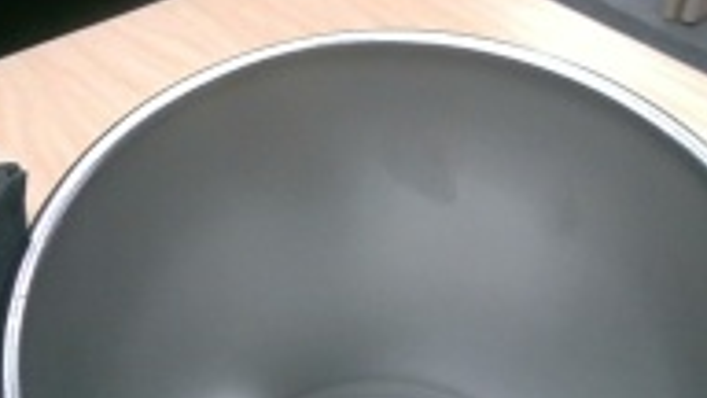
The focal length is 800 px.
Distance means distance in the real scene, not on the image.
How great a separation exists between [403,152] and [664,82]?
0.417m

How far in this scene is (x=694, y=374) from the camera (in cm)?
9.2

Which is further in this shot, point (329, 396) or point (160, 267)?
point (329, 396)

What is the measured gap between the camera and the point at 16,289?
0.258ft

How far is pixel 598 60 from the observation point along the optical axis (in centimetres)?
50.0

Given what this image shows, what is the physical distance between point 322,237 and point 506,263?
0.086ft

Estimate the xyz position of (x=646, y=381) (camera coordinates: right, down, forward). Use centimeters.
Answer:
(3.4, 2.1, 9.8)

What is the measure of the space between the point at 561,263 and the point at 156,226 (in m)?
0.053

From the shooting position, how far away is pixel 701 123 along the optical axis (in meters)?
0.456

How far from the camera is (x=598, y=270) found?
10.3cm

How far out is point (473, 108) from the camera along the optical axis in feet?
0.355

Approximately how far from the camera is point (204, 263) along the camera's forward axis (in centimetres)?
10.3

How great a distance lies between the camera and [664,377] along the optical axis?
0.313 ft

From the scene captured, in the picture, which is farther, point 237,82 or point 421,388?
point 421,388

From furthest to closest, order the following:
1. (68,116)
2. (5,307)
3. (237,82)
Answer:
(68,116), (237,82), (5,307)

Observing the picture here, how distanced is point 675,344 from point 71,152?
381 mm

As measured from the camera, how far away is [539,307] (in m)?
0.111

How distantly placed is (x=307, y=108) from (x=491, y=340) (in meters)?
0.042

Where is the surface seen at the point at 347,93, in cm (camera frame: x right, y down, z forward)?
(-0.1, -1.4, 10.9)

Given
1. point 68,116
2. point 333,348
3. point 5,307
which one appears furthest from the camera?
point 68,116

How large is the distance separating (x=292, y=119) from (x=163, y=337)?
33mm

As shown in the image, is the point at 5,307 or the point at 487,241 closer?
the point at 5,307

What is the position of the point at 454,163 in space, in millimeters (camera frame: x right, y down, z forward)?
(14, -5, 113)
